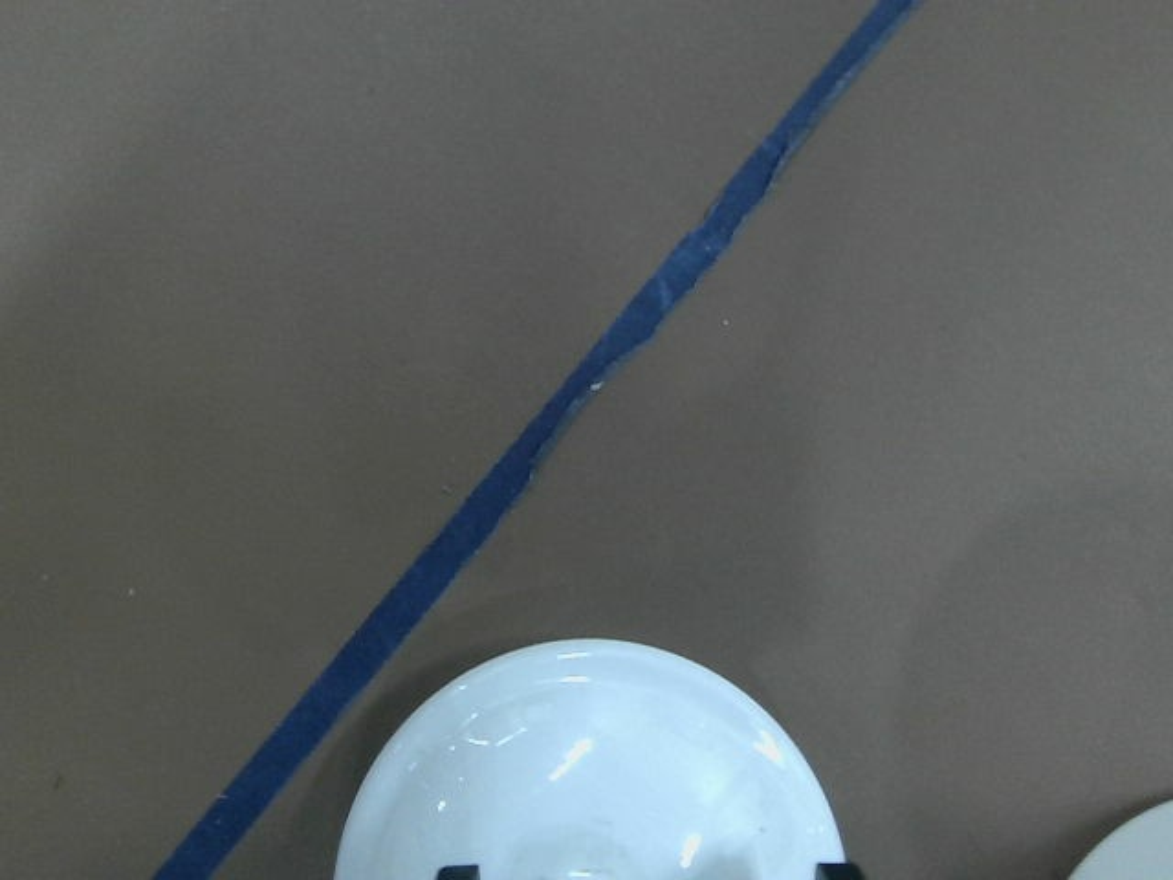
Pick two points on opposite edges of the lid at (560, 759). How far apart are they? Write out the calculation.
Physical size: about 9.2 cm
Opposite edges: (374, 759), (805, 759)
Apparent size = 805 - 374 = 431 px
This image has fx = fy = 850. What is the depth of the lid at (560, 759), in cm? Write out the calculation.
Distance from the camera = focal length * physical size / apparent size = 850 * 9.2 / 431 = 18.1 cm
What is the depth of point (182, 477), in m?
0.196
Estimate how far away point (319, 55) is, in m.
0.205
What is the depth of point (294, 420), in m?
0.196
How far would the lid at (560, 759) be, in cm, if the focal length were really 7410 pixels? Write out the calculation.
Distance from the camera = focal length * physical size / apparent size = 7410 * 9.2 / 431 = 158.2 cm
